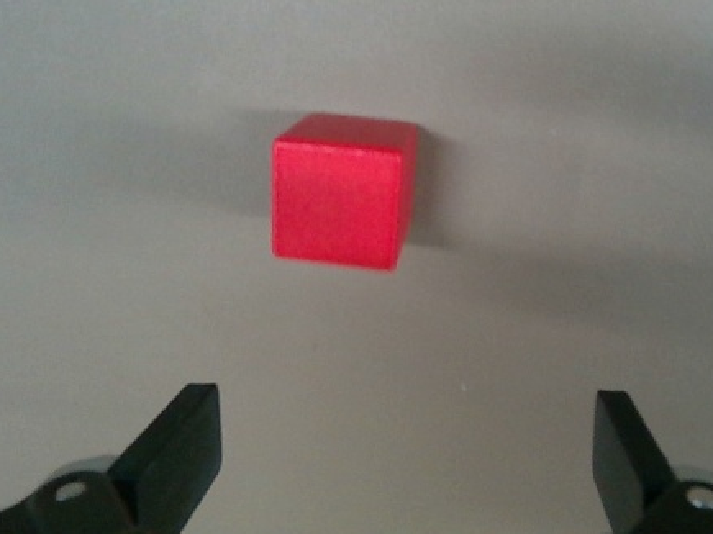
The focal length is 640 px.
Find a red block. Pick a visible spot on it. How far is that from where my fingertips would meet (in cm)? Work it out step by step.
Where the fingertips would meet: pixel (407, 428), depth: about 16.4 cm
Red block: pixel (341, 169), depth: about 23.3 cm
Ahead = object depth - fingertip depth = 23.3 - 16.4 = 6.9 cm
Right of the fingertips: about -2.8 cm
Down from the fingertips: about -6.9 cm
Total distance = sqrt(ahead^2 + right^2 + down^2) = sqrt(6.9^2 + (-2.8)^2 + (-6.9)^2) = 10.2 cm
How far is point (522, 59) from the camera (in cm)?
26.5
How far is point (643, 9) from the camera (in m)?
0.255
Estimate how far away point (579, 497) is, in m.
0.329
